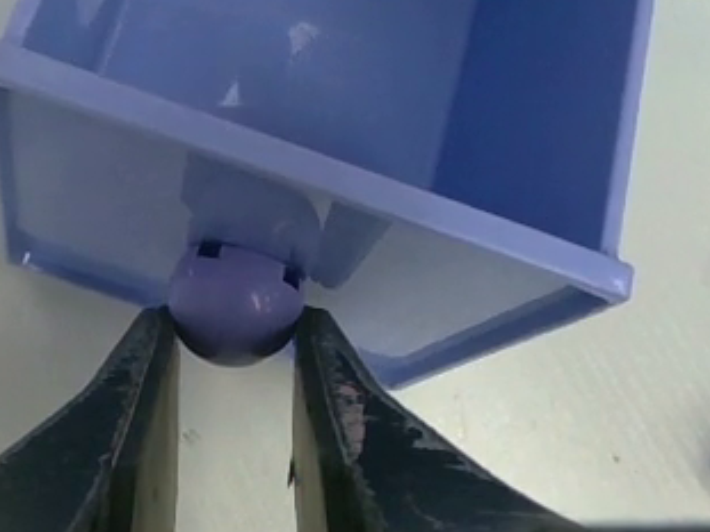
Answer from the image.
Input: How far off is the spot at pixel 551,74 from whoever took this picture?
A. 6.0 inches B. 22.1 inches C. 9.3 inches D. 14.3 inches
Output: A.
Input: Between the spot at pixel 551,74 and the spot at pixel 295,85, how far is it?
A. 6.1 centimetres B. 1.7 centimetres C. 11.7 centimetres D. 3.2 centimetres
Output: A.
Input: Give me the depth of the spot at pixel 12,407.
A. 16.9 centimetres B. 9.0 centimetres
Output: A.
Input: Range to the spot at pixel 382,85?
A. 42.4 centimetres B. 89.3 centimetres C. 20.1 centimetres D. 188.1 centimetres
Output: C.
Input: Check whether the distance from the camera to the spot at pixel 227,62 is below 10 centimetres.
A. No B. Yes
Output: A.
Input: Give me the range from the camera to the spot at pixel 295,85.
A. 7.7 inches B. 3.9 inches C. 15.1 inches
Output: A.
